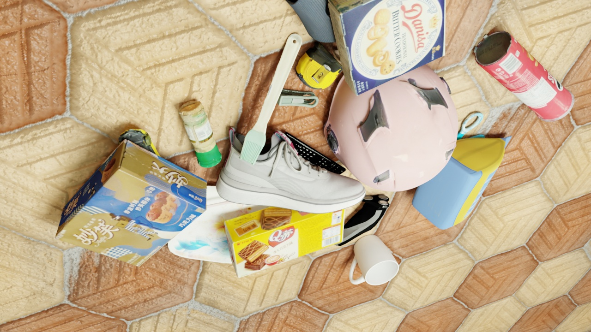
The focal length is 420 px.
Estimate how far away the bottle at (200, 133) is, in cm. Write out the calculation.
Opposite edges: (187, 100), (213, 166)
Real span ≈ 11.5 cm
Span in the image = √((213 - 187)² + (166 - 100)²) = 71 px
Depth = focal length · real span / span in the image = 420 · 11.5 / 71 = 68.0 cm
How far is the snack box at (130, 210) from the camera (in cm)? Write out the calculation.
Opposite edges: (56, 237), (206, 182)
Real span ≈ 26.3 cm
Span in the image = √((206 - 56)² + (237 - 182)²) = 160 px
Depth = focal length · real span / span in the image = 420 · 26.3 / 160 = 69.0 cm
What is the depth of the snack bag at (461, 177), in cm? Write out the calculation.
Opposite edges: (510, 136), (435, 226)
Real span ≈ 24.5 cm
Span in the image = √((510 - 435)² + (226 - 136)²) = 117 px
Depth = focal length · real span / span in the image = 420 · 24.5 / 117 = 87.9 cm
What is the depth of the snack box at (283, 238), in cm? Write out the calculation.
Opposite edges: (229, 250), (343, 213)
Real span ≈ 23.7 cm
Span in the image = √((343 - 229)² + (250 - 213)²) = 120 px
Depth = focal length · real span / span in the image = 420 · 23.7 / 120 = 83.0 cm
